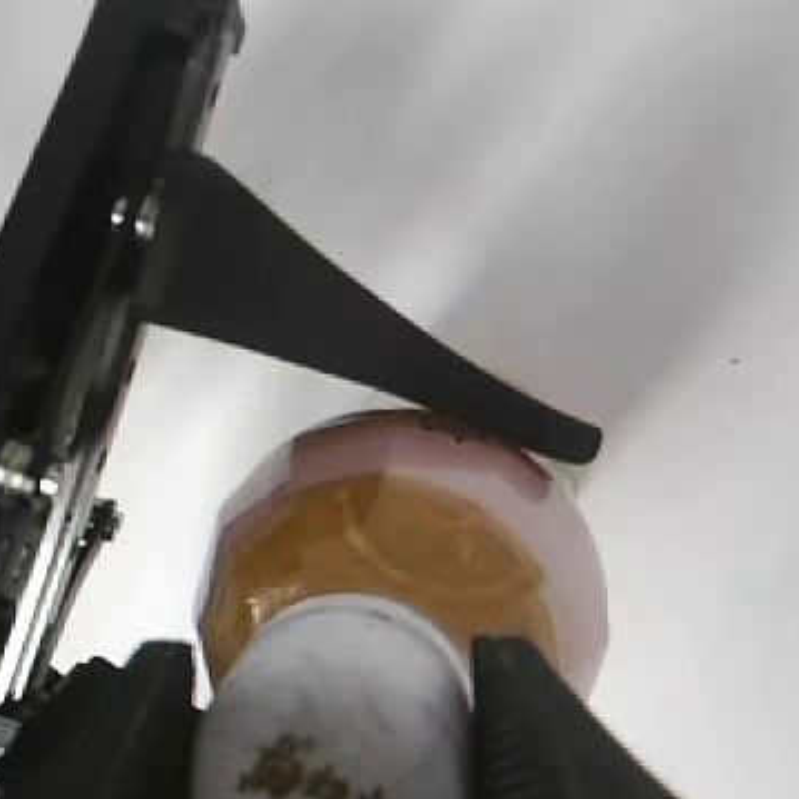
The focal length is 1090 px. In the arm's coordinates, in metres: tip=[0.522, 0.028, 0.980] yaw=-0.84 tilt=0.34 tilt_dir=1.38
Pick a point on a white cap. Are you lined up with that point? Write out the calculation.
White cap: at (332, 768)
Going straight down, the gripper lands at: (337, 722)
Offset right in the picture ≈ 0.002 m
Offset up in the picture ≈ -0.001 m
Picture right, in the arm's axes = (cos(yaw), sin(yaw)) = (cos(-0.84), sin(-0.84)) = (0.667, -0.745)
Picture up, in the arm's axes = (-sin(yaw), cos(yaw)) = (0.745, 0.667)
Move = offset right × picture right + offset up × picture up = 0.002 × (0.667, -0.745) + (-0.001) × (0.745, 0.667) = (0.001, -0.002) m
New position = tip + move = (0.522, 0.028) + (0.001, -0.002) = (0.523, 0.026) m
Distance to move = √(0.001² + (-0.002)²) = 0.002 m
Lined up (within 0.02 m)? 0.002 < 0.02, so yes
